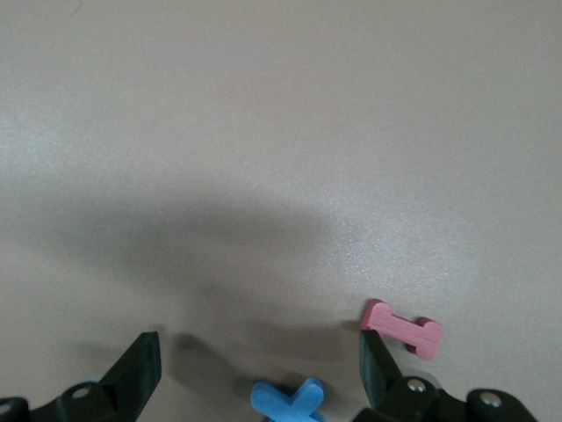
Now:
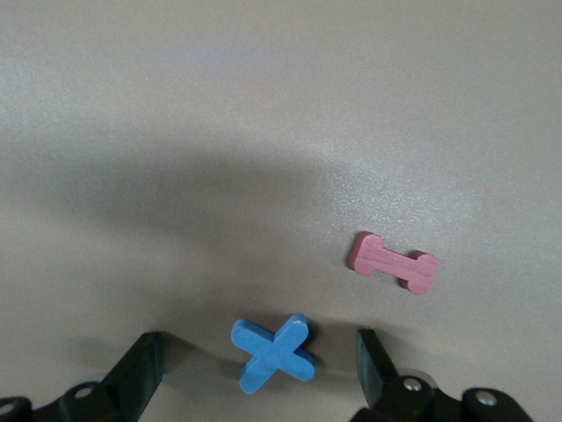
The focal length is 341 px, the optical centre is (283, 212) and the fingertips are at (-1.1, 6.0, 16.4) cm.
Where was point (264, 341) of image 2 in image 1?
[281, 404]
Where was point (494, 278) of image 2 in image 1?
[498, 344]
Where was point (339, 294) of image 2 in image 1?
[351, 357]
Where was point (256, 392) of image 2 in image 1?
out of view
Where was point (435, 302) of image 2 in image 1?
[442, 368]
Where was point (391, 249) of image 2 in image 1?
[399, 315]
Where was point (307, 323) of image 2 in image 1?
[322, 387]
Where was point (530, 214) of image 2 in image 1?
[527, 284]
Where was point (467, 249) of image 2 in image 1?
[470, 316]
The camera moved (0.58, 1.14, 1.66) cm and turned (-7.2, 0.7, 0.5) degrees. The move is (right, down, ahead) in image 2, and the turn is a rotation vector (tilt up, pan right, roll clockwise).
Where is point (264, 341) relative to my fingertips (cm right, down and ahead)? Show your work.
In image 1: (281, 404)
Lens distortion: small
With the camera's turn undone = (281, 404) rotated by (7.2, -0.7, -0.5) degrees = (278, 351)
Parallax in x = 278 − 264 = 14 px
Pixels from centre = 278 − 283 = -5 px
Depth = (focal length × move right − pixels from centre × move ahead) / parallax = (341 × 0.58 − (-5) × 1.66) / 14 = (197.78 − (-8.3)) / 14 = 206.08 / 14 = 14.7 cm
Right of the camera = (x − centre x) × depth / focal length = (264 − 283) × 14.7 / 341 = -0.8 cm
Down from the camera = (y − centre y) × depth / focal length = (341 − 212) × 14.7 / 341 = 5.6 cm
From the fingertips = (right, down, depth) − fingertips = (-0.8, 5.6, 14.7) − (-1.1, 6.0, 16.4) = (0.3, -0.4, -1.7) cm
Would closing now pinch that exact spot? yes
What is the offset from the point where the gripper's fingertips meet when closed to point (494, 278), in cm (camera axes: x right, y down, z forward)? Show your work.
In image 1: (498, 344)
Lens distortion: small, but the parallax is too slight for a reliable depth
Depth by eye ≈ 14.6 cm
Right of the camera ≈ 9.2 cm
Down from the camera ≈ 2.9 cm
From the fingertips = (right, down, depth) − fingertips = (9.2, 2.9, 14.6) − (-1.1, 6.0, 16.4) = (10.3, -3.1, -1.8) cm
Would closing now pinch that exact spot? no
